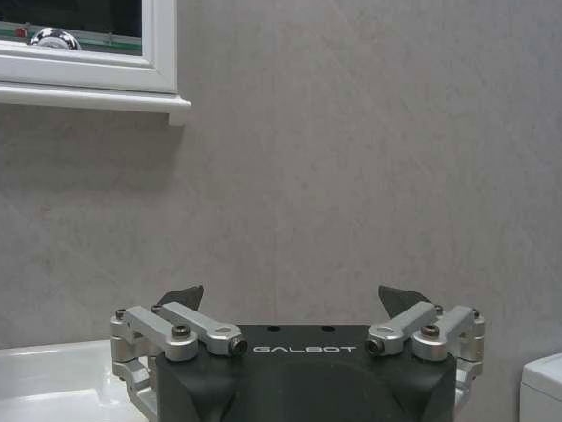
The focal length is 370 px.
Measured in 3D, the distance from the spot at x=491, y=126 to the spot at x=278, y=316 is 65 cm.
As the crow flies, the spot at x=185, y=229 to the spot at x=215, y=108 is 22 cm.
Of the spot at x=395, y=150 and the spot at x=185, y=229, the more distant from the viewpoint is the spot at x=395, y=150.
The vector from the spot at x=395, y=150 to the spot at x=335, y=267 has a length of 27 cm.
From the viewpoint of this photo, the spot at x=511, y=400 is 89 cm away.
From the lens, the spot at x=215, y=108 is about 66 cm away.
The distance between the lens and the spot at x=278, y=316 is 72 cm.
